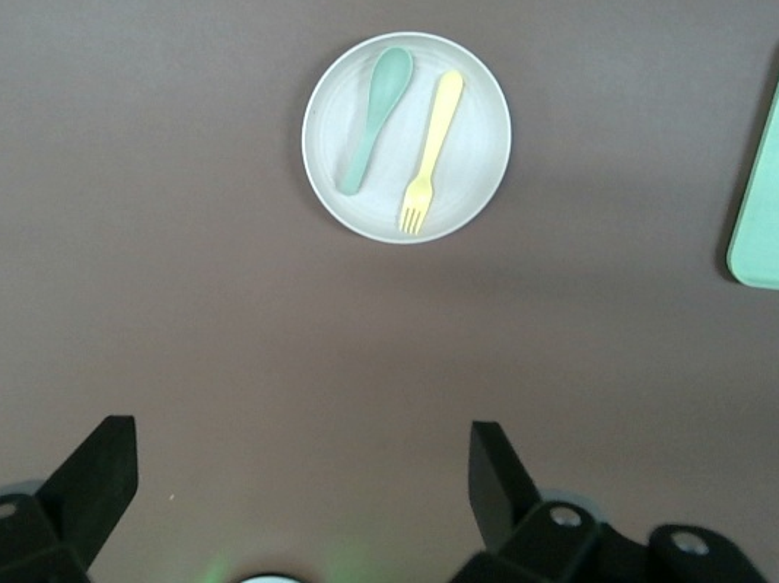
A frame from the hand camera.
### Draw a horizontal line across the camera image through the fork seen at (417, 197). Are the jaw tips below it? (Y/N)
Y.

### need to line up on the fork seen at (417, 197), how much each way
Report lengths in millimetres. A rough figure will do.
Right: 87 mm / up: 69 mm.

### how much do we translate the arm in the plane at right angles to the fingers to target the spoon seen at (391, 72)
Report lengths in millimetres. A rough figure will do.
Right: 58 mm / up: 186 mm.

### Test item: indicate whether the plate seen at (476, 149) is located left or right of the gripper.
Right.

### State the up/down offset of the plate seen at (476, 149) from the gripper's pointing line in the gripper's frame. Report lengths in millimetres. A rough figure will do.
Up: 116 mm.

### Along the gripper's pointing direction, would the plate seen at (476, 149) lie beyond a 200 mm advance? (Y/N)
Y.

